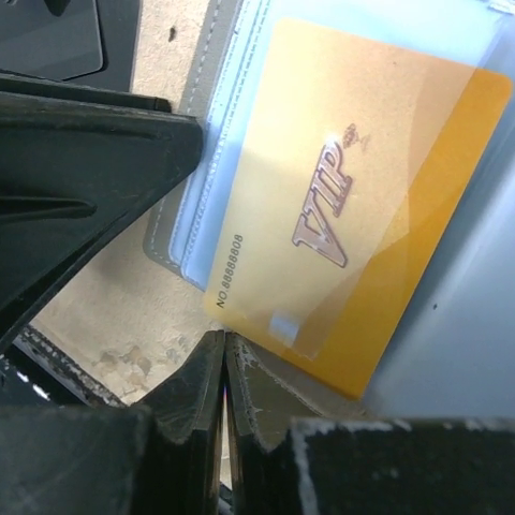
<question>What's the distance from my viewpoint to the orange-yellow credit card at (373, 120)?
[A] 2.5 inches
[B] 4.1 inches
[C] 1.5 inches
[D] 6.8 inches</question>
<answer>B</answer>
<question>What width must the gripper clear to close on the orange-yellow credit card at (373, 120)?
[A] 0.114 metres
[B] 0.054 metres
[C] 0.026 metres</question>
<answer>B</answer>
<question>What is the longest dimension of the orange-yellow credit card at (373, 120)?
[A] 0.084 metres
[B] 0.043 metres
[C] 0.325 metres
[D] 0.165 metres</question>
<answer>A</answer>
